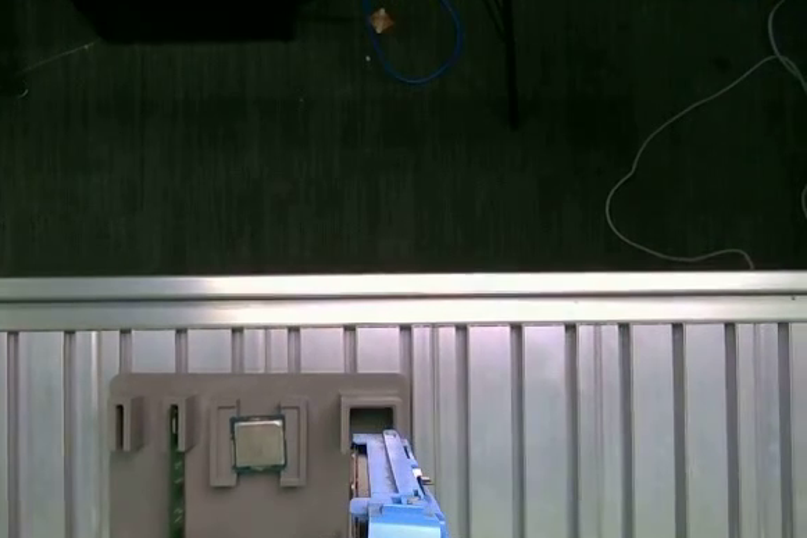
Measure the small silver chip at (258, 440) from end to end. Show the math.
Real size ≈ 3.6 cm
Endpoints: (257, 417), (260, 472)
Apparent size = √((260 - 257)² + (472 - 417)²) = 55 px
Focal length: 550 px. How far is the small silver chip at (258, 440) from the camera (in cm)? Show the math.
Depth = focal length × real size / apparent size = 550 × 3.6 / 55 = 36.0 cm
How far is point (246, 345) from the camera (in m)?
0.389
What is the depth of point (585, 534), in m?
0.393
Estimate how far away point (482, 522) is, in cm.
39.1
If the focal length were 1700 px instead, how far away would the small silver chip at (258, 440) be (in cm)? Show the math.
Depth = focal length × real size / apparent size = 1700 × 3.6 / 55 = 111.3 cm
